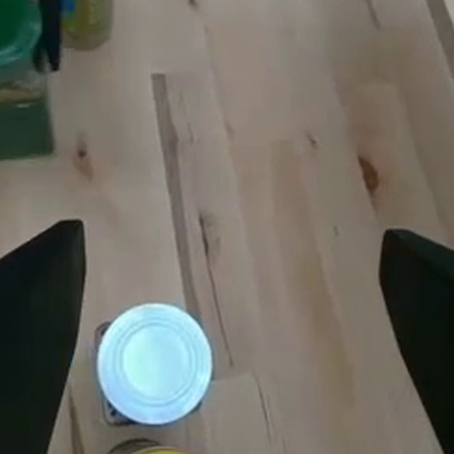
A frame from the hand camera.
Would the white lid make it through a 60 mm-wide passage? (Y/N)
Y.
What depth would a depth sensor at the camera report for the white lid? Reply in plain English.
The depth is 231 mm.
